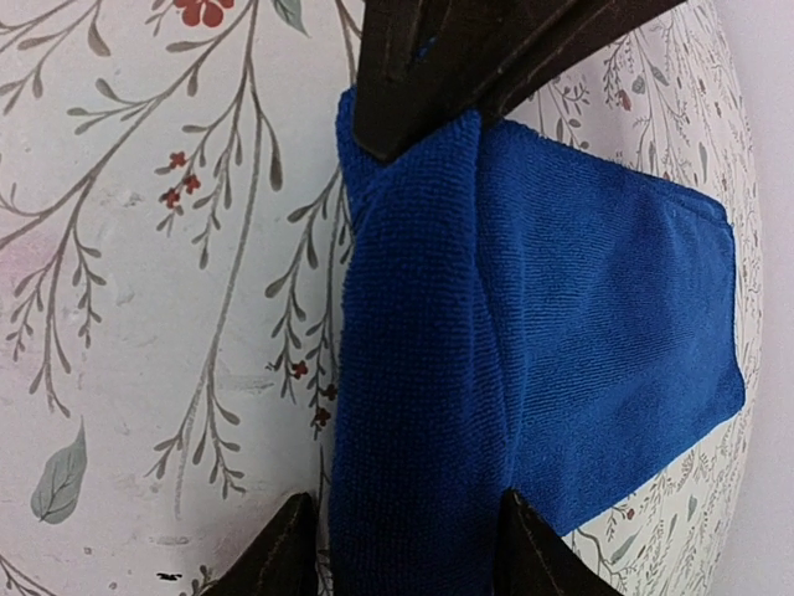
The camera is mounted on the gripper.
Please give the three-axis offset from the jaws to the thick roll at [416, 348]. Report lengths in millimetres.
Looks like 2 millimeters right, 46 millimeters up and 2 millimeters forward.

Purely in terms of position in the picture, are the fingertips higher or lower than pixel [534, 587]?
The fingertips are higher in the picture.

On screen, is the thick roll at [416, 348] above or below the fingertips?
The thick roll at [416, 348] appears above the fingertips in the picture.

